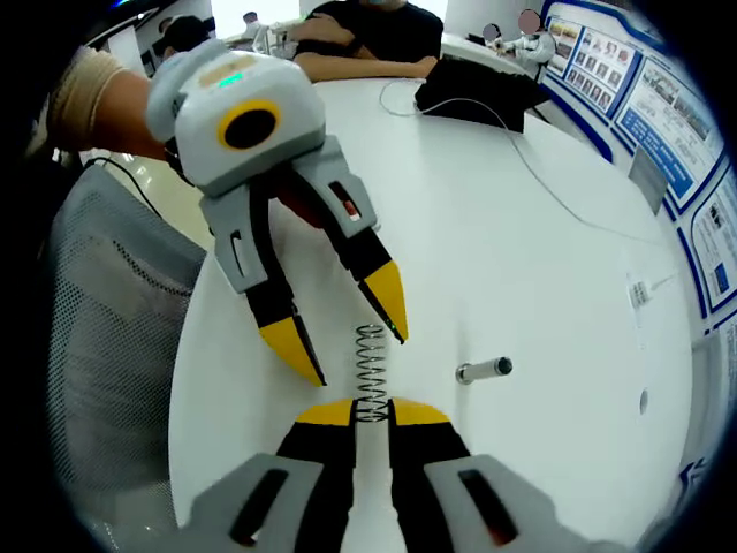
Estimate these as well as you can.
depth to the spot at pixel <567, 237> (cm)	24.4
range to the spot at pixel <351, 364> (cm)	17.2
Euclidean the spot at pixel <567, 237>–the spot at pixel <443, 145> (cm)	21.4
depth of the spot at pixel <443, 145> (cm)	29.6
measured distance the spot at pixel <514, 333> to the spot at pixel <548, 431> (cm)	10.6
